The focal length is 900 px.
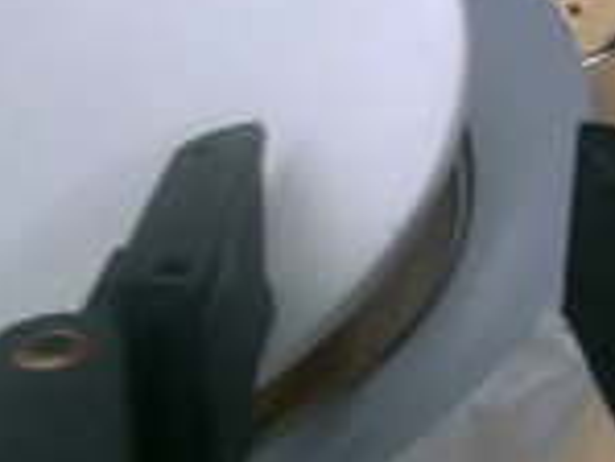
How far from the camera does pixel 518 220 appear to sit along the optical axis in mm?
157

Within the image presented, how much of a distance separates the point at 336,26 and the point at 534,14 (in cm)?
7.3

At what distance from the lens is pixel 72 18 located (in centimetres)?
13.1

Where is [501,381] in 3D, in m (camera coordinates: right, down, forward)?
(0.035, 0.027, 0.166)

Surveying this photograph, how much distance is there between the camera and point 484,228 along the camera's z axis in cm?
15.4

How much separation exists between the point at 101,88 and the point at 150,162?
0.053 ft

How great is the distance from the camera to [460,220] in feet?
0.510

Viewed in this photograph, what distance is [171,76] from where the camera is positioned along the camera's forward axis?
0.397 feet

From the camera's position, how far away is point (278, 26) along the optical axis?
0.122 metres

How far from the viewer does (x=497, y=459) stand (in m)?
0.190

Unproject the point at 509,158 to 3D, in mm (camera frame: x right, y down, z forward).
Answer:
(37, -13, 161)

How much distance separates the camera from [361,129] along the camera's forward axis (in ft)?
0.368

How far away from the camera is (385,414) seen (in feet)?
0.464

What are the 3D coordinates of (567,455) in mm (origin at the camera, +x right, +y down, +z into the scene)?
(111, 95, 390)
